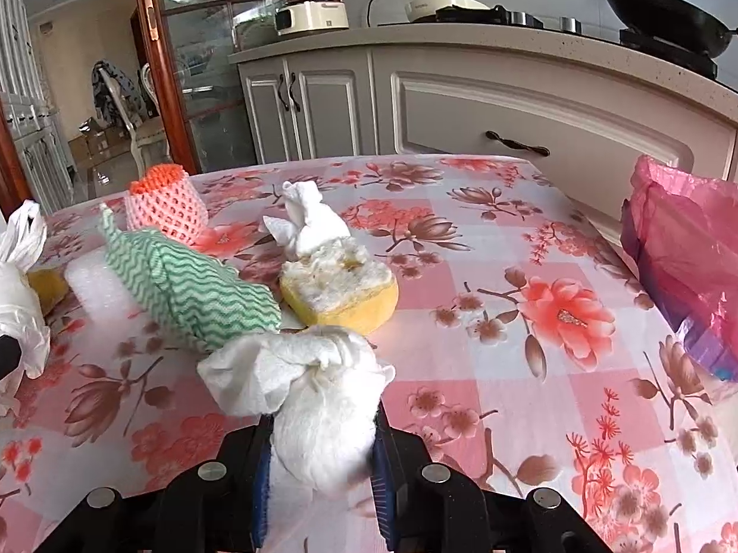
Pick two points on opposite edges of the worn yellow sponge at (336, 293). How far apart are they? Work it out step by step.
True span ≈ 6.0 cm
Edge pixels: (295, 314), (388, 267)
Apparent span = √((388 - 295)² + (314 - 267)²) = 104 px
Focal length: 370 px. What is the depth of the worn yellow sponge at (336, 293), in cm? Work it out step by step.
Distance = focal length · true span / apparent span = 370 · 6.0 / 104 = 21.3 cm
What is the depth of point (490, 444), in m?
0.153
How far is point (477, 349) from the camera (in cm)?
19.7
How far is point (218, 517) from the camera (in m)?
0.066
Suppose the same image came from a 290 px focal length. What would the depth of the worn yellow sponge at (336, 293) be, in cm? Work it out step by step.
Distance = focal length · true span / apparent span = 290 · 6.0 / 104 = 16.7 cm
